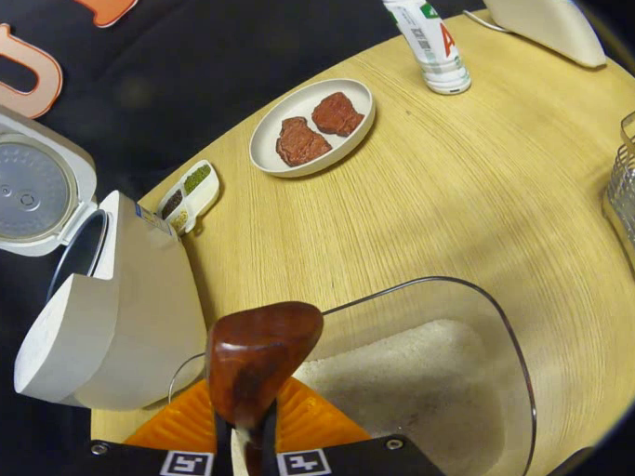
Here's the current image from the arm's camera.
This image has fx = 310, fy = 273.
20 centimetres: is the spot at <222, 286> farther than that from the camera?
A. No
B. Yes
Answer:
B
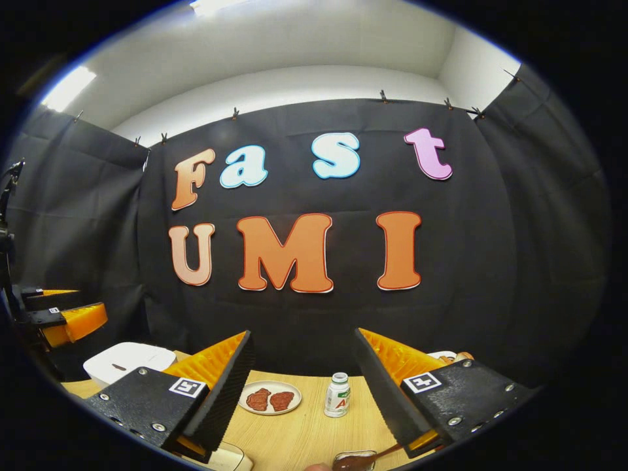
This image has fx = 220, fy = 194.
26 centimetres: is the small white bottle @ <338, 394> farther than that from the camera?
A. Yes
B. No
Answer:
A
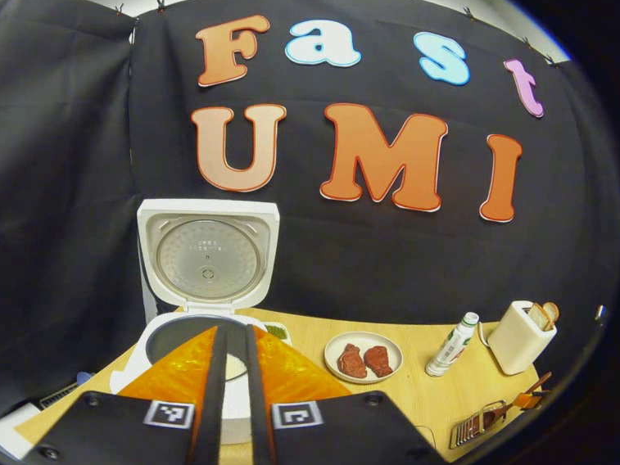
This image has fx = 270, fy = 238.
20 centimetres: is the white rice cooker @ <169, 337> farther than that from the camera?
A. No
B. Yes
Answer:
B
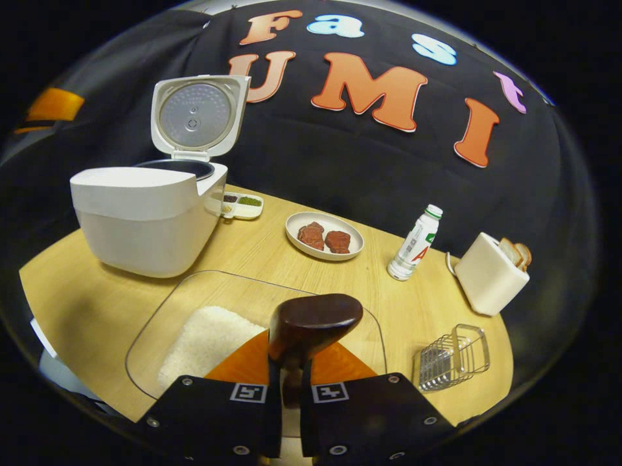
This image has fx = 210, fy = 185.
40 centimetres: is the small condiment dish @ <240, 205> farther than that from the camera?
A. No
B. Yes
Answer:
B
